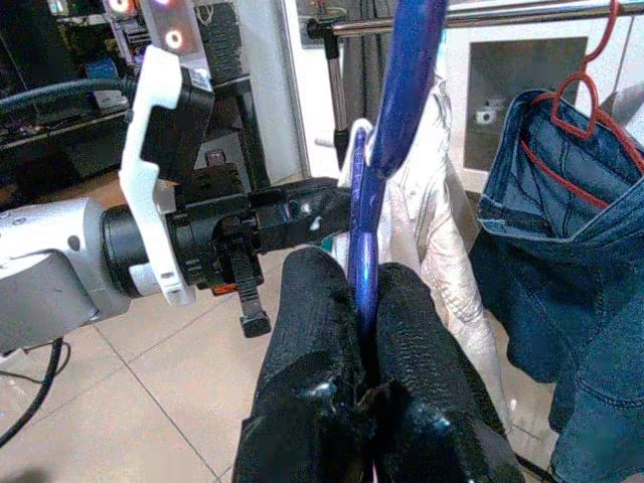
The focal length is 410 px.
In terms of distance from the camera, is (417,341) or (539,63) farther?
(539,63)

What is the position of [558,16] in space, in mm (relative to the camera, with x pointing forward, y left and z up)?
(427, -244, 233)

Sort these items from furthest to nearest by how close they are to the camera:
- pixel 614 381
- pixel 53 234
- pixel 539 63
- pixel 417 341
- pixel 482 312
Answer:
1. pixel 539 63
2. pixel 482 312
3. pixel 614 381
4. pixel 53 234
5. pixel 417 341

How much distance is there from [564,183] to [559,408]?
0.924 ft

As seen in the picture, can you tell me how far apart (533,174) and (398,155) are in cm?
58.8

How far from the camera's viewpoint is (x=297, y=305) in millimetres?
72

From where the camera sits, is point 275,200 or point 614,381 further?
point 614,381

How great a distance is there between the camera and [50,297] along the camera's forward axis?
17.6 centimetres

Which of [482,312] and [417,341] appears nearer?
[417,341]

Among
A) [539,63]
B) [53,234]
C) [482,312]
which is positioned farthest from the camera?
[539,63]

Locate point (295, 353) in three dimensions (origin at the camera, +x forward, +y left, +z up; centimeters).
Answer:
(6.3, 0.4, -1.7)

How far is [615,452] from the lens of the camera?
1.456ft

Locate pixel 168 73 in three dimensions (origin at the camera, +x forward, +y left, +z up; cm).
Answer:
(14.6, 5.5, 5.9)

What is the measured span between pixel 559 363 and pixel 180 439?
0.907 metres

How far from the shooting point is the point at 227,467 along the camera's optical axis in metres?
0.977

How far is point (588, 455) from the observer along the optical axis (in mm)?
450

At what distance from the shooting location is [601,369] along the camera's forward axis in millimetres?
426

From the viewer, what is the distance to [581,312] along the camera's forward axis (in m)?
0.517

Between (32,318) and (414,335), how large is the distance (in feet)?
0.587

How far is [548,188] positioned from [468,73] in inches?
19.56

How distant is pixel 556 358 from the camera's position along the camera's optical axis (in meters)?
0.570

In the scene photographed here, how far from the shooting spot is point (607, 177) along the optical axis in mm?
424

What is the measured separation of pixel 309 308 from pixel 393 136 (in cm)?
3.2
